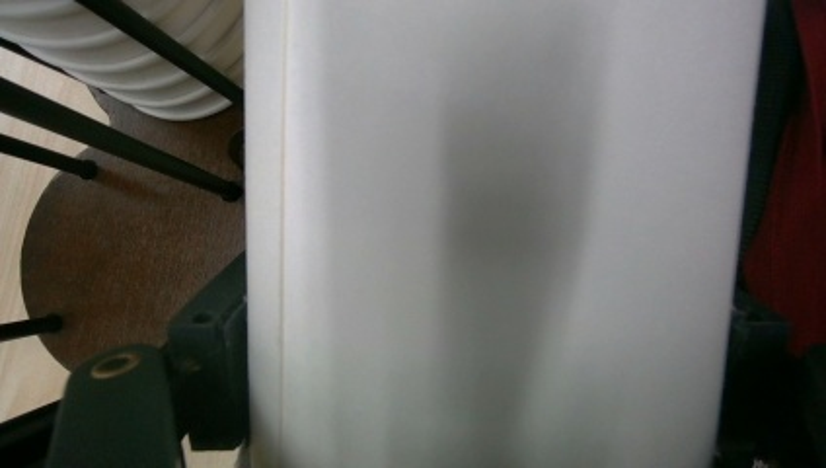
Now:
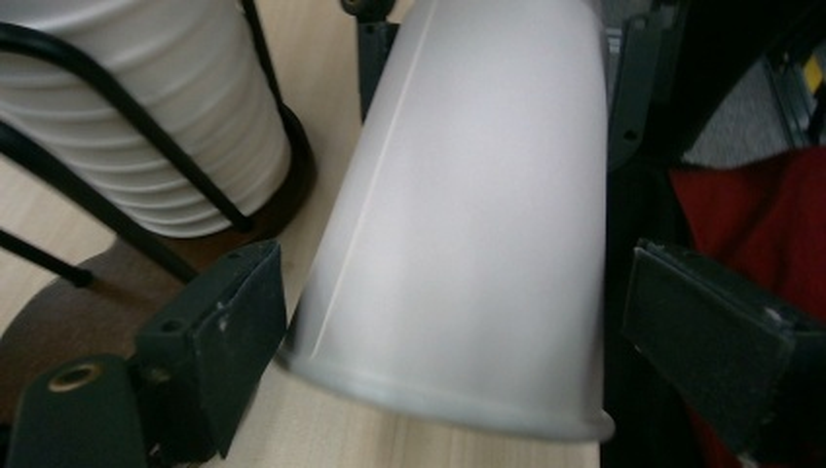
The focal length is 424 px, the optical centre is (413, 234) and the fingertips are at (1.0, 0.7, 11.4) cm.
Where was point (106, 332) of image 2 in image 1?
[123, 227]
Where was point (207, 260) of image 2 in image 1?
[214, 144]
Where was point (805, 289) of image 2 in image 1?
out of view
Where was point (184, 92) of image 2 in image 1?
out of view
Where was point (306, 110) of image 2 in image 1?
out of view
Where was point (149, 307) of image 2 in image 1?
[161, 201]
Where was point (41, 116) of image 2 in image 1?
out of view
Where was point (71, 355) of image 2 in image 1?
[94, 250]
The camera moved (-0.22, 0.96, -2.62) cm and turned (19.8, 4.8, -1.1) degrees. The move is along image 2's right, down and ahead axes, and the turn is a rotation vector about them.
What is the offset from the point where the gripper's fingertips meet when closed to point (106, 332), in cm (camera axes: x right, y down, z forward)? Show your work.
Match in image 1: (123, 227)
Lens distortion: small
Corrected for the turn = (123, 227) rotated by (-19.8, -4.8, 1.1) degrees = (47, 377)
Disparity in x = 47 - 106 = -59 px
Pixels from centre = 47 - 413 = -366 px
Depth = (focal length * move right - pixels from centre * move ahead) / disparity = (424 * (-0.22) - (-366) * (-2.62)) / (-59) = (-93.28 - 958.92) / (-59) = -1052.2 / (-59) = 17.8 cm
Right of the camera = (x - centre x) * depth / focal length = (106 - 413) * 17.8 / 424 = -12.9 cm
Down from the camera = (y - centre y) * depth / focal length = (332 - 234) * 17.8 / 424 = 4.1 cm
Offset = (right, down, depth) - fingertips = (-12.9, 4.1, 17.8) - (1.0, 0.7, 11.4) = (-13.9, 3.4, 6.4) cm
Between the fingers? no
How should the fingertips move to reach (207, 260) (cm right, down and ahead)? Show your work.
Match in image 1: (214, 144)
Lens distortion: small
Corrected for the turn = (214, 144) rotated by (-19.8, -4.8, 1.1) degrees = (172, 287)
Disparity in x = 172 - 207 = -35 px
Pixels from centre = 172 - 413 = -241 px
Depth = (focal length * move right - pixels from centre * move ahead) / disparity = (424 * (-0.22) - (-241) * (-2.62)) / (-35) = (-93.28 - 631.42) / (-35) = -724.7 / (-35) = 20.7 cm
Right of the camera = (x - centre x) * depth / focal length = (207 - 413) * 20.7 / 424 = -10.1 cm
Down from the camera = (y - centre y) * depth / focal length = (260 - 234) * 20.7 / 424 = 1.3 cm
Offset = (right, down, depth) - fingertips = (-10.1, 1.3, 20.7) - (1.0, 0.7, 11.4) = (-11.1, 0.6, 9.3) cm
Between the fingers? no
